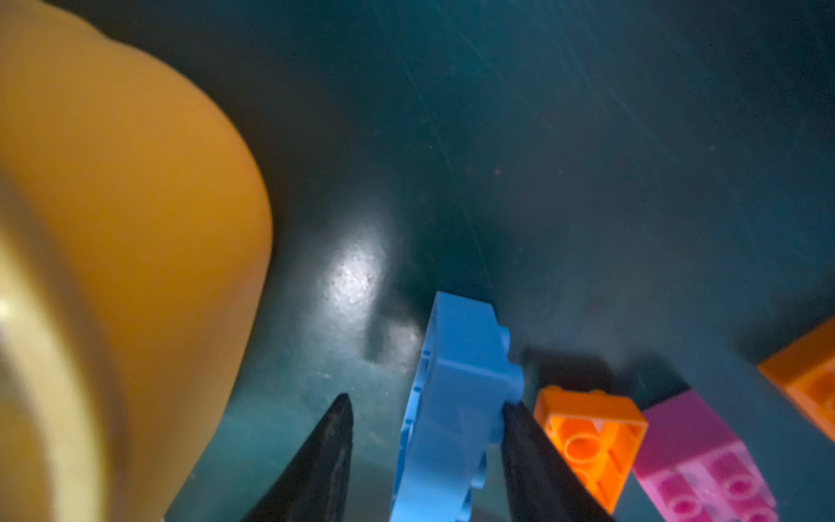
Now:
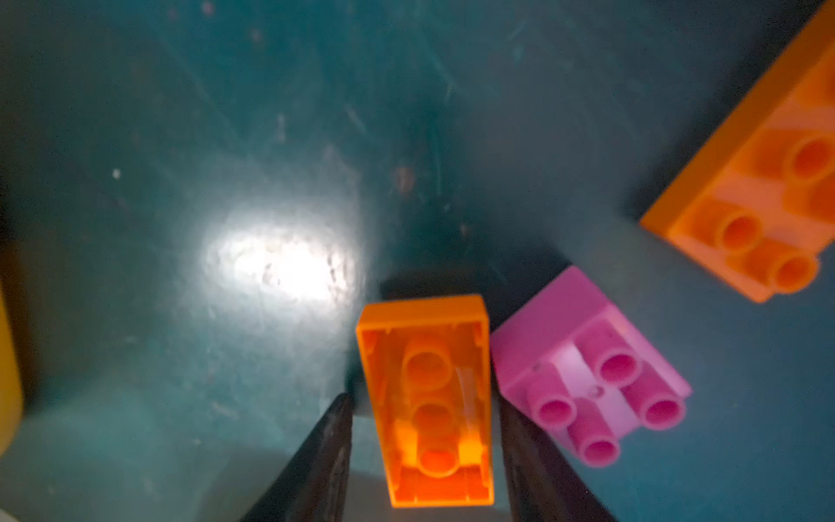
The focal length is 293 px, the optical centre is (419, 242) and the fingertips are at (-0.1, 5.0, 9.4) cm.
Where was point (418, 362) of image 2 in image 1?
[578, 442]
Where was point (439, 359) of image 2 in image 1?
[596, 444]
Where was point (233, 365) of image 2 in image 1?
[400, 409]
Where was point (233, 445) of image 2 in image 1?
[373, 467]
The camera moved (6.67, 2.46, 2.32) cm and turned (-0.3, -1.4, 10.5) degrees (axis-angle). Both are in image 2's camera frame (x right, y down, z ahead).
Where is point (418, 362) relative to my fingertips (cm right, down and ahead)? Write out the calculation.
In image 1: (578, 442)
Lens distortion: small
Corrected for the turn = (578, 442) rotated by (0.3, 1.4, -10.5) degrees = (621, 409)
Disparity in x = 621 − 418 = 203 px
Pixels from centre = 621 − 419 = 202 px
Depth = (focal length × move right − pixels from centre × move ahead) ÷ disparity = (293 × 6.67 − 202 × 2.32) ÷ 203 = (1954.31 − 468.64) ÷ 203 = 1485.67 ÷ 203 = 7.3 cm
Right of the camera ≈ 0.0 cm
Down from the camera ≈ 2.8 cm
Offset = (right, down, depth) − fingertips = (0.0, 2.8, 7.3) − (-0.1, 5.0, 9.4) = (0.1, -2.2, -2.1) cm
Is that point where the fingertips would close? no
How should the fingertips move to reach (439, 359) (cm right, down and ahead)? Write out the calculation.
In image 1: (596, 444)
Lens distortion: small
Corrected for the turn = (596, 444) rotated by (0.3, 1.4, -10.5) degrees = (640, 408)
Disparity in x = 640 − 439 = 201 px
Pixels from centre = 640 − 419 = 221 px
Depth = (focal length × move right − pixels from centre × move ahead) ÷ disparity = (293 × 6.67 − 221 × 2.32) ÷ 201 = (1954.31 − 512.72) ÷ 201 = 1441.59 ÷ 201 = 7.2 cm
Right of the camera ≈ 0.5 cm
Down from the camera ≈ 2.7 cm
Offset = (right, down, depth) − fingertips = (0.5, 2.7, 7.2) − (-0.1, 5.0, 9.4) = (0.6, -2.3, -2.2) cm
Is that point where the fingertips would close? no
